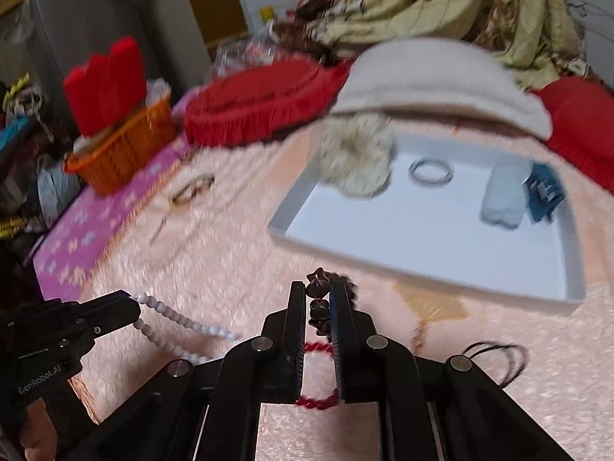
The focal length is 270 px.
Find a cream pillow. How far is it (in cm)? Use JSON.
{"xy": [437, 84], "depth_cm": 36.5}
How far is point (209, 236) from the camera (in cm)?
33.7
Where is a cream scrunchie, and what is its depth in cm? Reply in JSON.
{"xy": [357, 159], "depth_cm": 32.9}
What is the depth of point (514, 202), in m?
0.227
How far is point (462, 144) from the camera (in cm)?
31.4
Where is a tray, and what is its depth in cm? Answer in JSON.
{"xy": [419, 274], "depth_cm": 21.3}
